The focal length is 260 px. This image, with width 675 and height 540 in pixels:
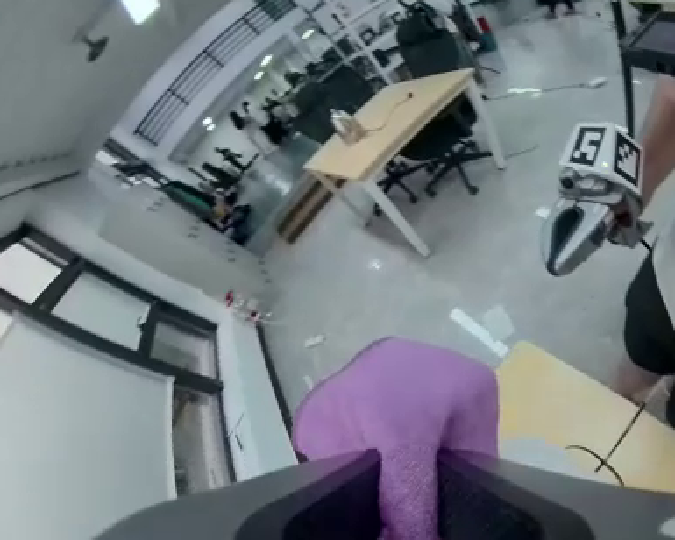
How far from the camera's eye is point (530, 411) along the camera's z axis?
352 mm

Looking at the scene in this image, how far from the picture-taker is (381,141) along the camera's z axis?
4.616ft

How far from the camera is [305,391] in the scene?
192.6 cm

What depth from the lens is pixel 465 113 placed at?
4.789 feet

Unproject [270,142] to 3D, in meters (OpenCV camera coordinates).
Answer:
(-1.843, -3.384, 7.083)

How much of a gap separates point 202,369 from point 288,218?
7.203 ft

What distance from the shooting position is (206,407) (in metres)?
1.916

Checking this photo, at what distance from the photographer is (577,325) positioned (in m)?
0.852

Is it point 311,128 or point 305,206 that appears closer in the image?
point 311,128

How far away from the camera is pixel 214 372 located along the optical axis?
223.4cm

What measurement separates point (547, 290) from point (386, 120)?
4.445 ft

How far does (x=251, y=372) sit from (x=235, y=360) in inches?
6.72

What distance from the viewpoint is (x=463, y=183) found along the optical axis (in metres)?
1.890

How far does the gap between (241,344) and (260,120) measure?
6.402m

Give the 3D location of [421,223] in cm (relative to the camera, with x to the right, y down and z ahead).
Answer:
(62.9, -37.1, 197.3)

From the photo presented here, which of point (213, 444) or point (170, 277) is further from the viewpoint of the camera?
point (170, 277)

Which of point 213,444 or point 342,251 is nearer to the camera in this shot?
point 213,444

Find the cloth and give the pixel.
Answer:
[400, 442]
